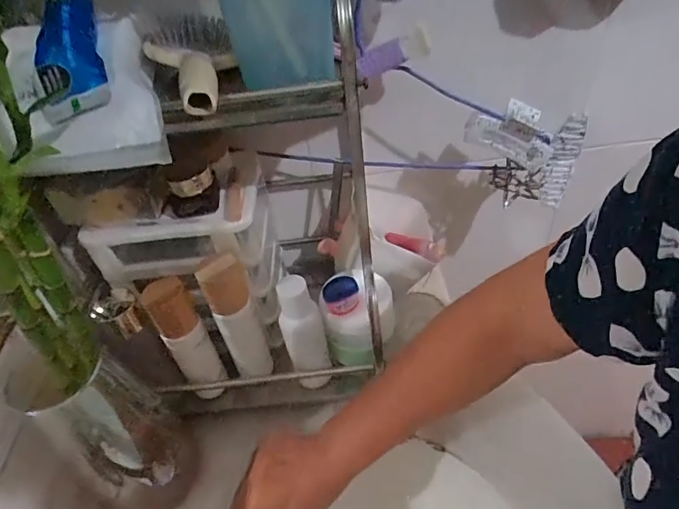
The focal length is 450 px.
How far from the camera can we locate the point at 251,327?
19.02 inches

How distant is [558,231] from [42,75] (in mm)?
642

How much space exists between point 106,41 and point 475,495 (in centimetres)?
58.7

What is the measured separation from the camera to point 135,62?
14.47 inches

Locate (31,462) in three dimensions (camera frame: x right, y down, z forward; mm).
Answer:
(-257, 174, 385)

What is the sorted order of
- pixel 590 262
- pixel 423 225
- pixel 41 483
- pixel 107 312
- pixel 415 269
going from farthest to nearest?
pixel 423 225
pixel 415 269
pixel 107 312
pixel 41 483
pixel 590 262

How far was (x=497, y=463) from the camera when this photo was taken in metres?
0.478

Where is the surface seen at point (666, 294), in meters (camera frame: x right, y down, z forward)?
(0.170, 0.020, 0.235)

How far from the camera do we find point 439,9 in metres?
0.438

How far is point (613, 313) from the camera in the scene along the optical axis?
26.1 centimetres

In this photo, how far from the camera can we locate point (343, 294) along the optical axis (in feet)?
1.468

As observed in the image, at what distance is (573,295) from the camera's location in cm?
28.4

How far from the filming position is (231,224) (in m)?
0.426

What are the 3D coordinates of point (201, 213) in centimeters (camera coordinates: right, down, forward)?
(-13.7, -4.0, 44.7)

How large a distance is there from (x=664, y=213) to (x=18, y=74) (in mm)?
449

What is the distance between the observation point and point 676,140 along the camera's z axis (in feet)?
0.722

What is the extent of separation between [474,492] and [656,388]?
33.8 centimetres

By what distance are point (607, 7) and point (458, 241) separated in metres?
0.340

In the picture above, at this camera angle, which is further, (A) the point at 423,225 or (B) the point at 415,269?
(A) the point at 423,225

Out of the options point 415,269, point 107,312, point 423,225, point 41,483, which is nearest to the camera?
point 41,483

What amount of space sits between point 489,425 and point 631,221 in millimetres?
330

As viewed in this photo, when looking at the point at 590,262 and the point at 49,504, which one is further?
the point at 49,504

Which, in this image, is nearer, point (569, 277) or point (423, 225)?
point (569, 277)
